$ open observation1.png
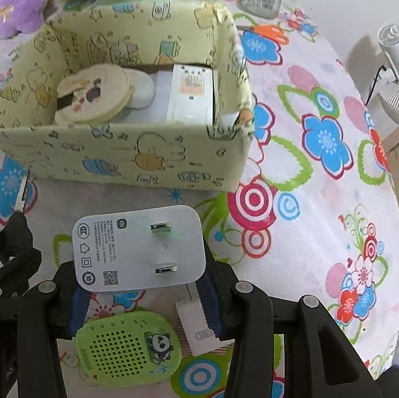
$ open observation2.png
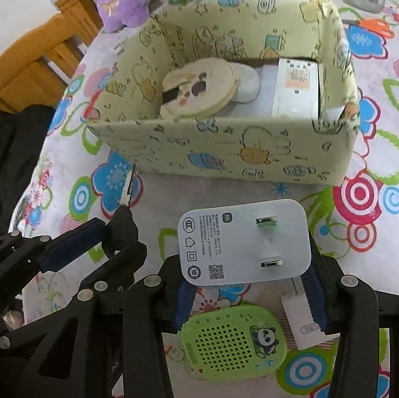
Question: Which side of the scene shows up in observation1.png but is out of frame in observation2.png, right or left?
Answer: right

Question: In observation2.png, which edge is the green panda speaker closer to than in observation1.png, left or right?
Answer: right

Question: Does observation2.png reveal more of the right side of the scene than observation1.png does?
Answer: no

